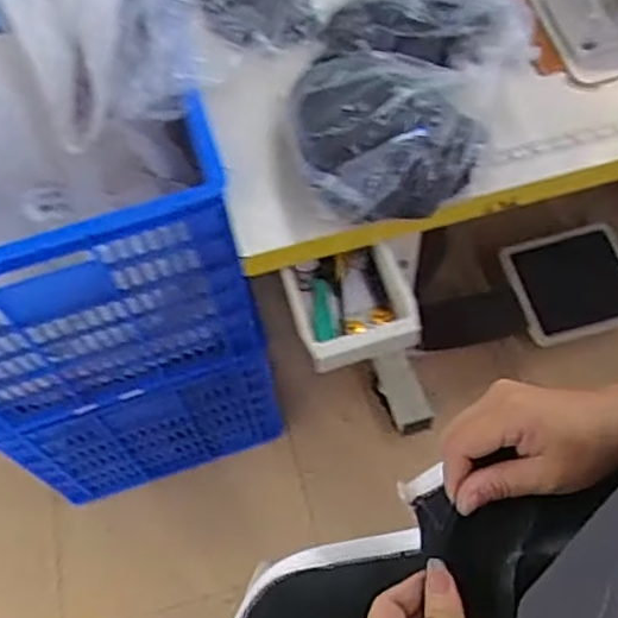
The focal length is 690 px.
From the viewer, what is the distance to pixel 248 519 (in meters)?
1.343

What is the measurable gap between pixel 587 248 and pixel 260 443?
0.755 metres

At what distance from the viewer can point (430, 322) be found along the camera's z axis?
135.5 cm

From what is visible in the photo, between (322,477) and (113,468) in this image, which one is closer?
(113,468)

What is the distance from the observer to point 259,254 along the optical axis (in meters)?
0.741

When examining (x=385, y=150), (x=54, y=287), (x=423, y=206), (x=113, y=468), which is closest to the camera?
(x=385, y=150)

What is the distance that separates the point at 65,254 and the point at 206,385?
428 millimetres

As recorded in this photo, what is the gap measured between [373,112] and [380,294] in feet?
0.747

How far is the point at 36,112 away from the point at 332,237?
400 mm

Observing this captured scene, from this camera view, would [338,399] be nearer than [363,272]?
No

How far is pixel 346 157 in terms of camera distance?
2.265 feet

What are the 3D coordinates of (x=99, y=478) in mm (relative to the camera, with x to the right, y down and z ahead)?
(-386, 312, 1269)

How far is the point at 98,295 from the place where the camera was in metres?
0.853

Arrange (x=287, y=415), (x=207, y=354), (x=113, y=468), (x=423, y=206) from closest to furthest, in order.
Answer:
(x=423, y=206)
(x=207, y=354)
(x=113, y=468)
(x=287, y=415)

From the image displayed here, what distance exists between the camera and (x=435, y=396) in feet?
4.469

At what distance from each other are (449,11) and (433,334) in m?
0.713

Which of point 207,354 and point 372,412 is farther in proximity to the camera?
point 372,412

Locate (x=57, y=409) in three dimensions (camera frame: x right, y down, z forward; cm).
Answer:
(-38.1, 15.2, 103.8)

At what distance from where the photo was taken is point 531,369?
1.372 metres

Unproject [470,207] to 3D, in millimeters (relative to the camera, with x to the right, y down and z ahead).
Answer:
(178, -112, 766)

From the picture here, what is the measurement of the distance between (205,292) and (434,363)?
1.962 feet

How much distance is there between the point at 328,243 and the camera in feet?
2.463

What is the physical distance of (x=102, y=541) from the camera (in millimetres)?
1294
